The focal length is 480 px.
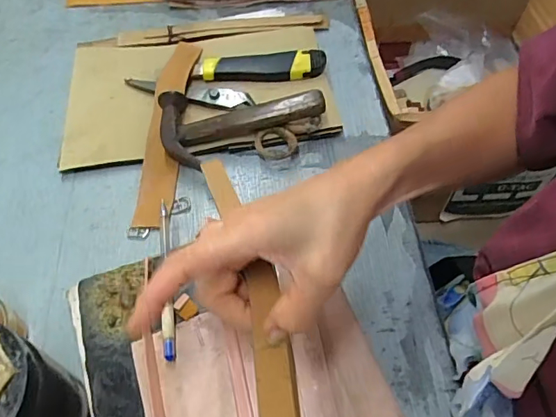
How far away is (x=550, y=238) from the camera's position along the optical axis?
0.264 meters

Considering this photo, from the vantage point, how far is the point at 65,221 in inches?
18.62

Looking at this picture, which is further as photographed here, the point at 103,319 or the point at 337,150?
the point at 337,150

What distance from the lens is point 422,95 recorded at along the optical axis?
2.516 ft

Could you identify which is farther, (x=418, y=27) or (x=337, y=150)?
(x=418, y=27)

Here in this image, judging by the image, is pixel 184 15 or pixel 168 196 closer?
pixel 168 196

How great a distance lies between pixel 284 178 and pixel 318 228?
8.63 inches

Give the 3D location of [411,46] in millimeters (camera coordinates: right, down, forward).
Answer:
(237, -286, 849)

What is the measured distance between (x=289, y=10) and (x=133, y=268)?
0.417m

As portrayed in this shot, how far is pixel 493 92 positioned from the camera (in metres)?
0.369

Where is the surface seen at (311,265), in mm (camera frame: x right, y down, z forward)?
(19, 32, 272)

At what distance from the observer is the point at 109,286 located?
0.382 metres

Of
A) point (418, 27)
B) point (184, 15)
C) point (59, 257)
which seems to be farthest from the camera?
point (418, 27)

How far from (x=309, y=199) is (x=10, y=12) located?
60.9 centimetres

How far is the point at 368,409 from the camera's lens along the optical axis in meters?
0.332

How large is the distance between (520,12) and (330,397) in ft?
2.526

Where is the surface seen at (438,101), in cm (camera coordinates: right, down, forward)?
(25.3, -17.0, 75.7)

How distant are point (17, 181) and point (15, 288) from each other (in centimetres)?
13.1

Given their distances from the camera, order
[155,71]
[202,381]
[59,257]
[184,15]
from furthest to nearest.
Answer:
1. [184,15]
2. [155,71]
3. [59,257]
4. [202,381]

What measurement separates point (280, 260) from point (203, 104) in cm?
30.3

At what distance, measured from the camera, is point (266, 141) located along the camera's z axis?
0.505 meters

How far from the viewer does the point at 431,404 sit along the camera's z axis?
369 millimetres

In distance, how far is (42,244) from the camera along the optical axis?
0.461 meters
